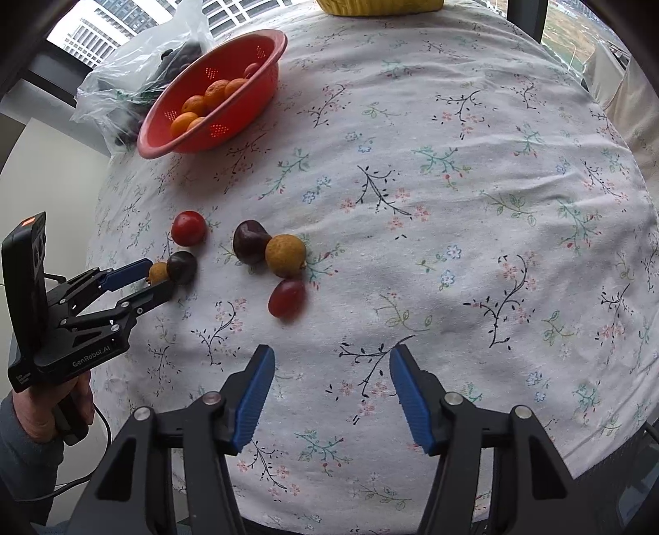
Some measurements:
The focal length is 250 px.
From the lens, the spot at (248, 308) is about 17 centimeters away.
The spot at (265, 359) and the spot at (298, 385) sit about 7 centimeters from each other.
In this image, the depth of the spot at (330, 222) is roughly 16 centimeters.
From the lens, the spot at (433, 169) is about 15 centimeters away.
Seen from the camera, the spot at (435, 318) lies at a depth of 14 centimeters.
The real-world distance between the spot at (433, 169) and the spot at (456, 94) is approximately 9 centimeters.
